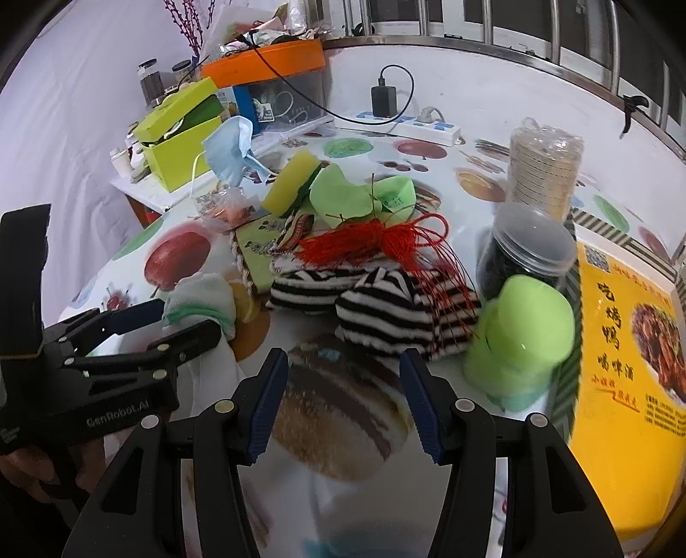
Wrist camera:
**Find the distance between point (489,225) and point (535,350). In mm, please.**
188

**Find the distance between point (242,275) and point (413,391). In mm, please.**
177

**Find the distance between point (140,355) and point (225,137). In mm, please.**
297

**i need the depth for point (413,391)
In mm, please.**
97

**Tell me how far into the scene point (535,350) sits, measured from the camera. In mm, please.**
94

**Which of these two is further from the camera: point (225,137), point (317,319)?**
point (225,137)

